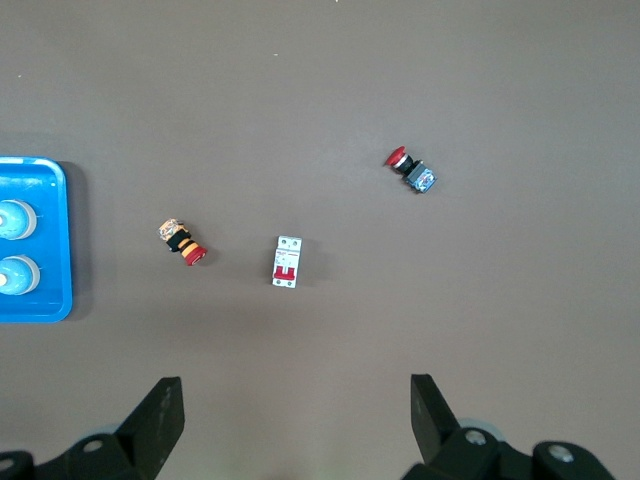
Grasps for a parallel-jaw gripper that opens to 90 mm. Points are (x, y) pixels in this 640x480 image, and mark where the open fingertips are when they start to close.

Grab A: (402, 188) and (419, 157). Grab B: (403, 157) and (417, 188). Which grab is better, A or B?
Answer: A

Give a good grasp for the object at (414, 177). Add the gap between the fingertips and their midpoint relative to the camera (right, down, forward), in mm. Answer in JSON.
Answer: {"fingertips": [[397, 183], [421, 157]], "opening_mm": 57, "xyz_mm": [142, -115, 627]}

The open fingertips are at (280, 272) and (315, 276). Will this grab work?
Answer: No

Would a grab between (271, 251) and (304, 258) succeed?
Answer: Yes

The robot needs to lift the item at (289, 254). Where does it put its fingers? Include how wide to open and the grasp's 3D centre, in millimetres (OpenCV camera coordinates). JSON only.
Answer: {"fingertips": [[269, 258], [304, 263]], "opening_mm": 55, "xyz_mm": [-55, 31, 607]}

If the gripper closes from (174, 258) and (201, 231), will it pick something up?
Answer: Yes

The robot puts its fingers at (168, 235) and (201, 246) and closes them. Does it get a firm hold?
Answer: No

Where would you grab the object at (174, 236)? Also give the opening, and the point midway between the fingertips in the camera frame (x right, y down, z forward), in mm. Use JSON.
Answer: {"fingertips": [[174, 253], [197, 232]], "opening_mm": 52, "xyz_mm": [-222, 2, 631]}

